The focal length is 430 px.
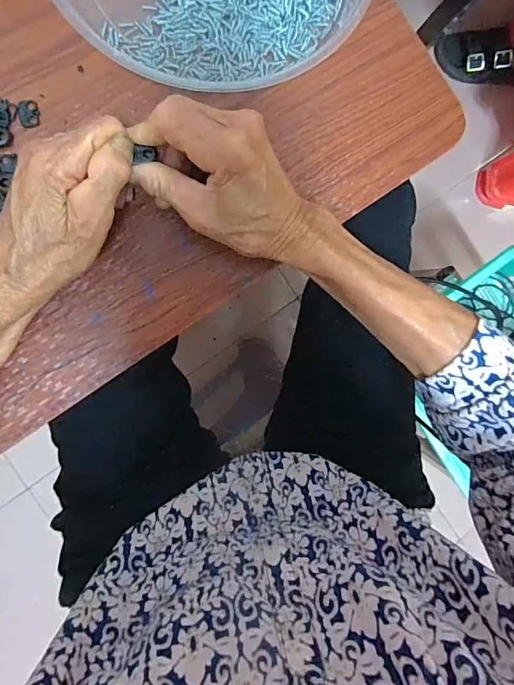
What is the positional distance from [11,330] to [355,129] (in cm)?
27.6

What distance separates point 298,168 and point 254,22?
111 mm

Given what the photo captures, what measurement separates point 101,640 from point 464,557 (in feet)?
0.765

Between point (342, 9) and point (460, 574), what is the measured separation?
39.2 cm

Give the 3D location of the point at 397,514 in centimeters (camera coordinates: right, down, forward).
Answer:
(10.1, 11.5, 33.8)

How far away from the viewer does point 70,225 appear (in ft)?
0.728

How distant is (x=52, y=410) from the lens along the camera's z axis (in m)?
0.297

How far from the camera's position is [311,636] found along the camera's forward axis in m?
0.275

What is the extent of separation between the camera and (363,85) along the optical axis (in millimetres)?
301

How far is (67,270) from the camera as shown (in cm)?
23.6

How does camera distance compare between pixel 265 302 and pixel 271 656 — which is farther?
pixel 265 302

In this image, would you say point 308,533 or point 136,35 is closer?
point 136,35

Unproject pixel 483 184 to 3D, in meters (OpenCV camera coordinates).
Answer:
(0.503, -0.365, 0.901)

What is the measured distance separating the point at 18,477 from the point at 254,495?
657mm

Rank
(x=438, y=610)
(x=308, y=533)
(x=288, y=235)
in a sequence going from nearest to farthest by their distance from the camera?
(x=288, y=235) < (x=438, y=610) < (x=308, y=533)

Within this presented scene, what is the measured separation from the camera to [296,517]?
38.9 cm

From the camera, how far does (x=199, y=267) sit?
298 millimetres

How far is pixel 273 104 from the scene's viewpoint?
0.293 metres

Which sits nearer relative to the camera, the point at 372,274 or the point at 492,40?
the point at 372,274

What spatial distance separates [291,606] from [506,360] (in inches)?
7.94

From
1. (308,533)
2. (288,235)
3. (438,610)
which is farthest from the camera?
(308,533)

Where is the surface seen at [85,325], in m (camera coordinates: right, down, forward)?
(-0.118, -0.017, 0.295)

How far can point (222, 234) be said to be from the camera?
0.246m
